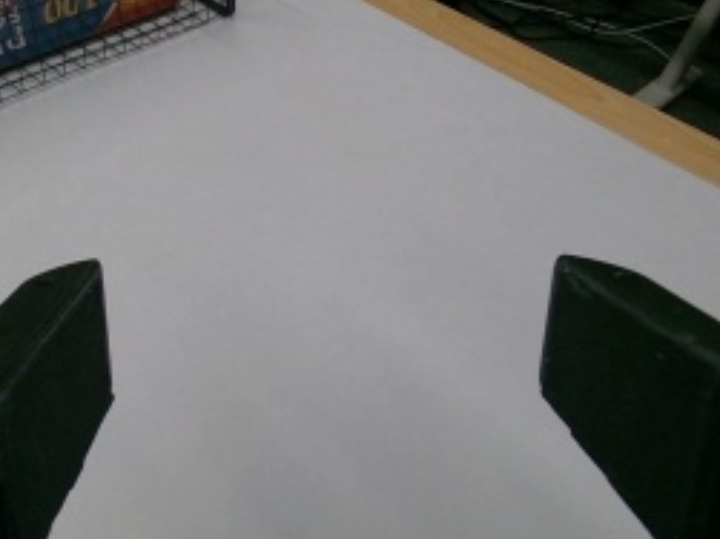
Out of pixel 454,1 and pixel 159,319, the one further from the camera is pixel 454,1.
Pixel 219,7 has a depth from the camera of 0.402 metres.
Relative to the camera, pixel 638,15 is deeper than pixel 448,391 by 1.654 metres.
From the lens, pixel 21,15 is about 0.322 metres away.
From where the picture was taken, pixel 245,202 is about 0.297 metres away.
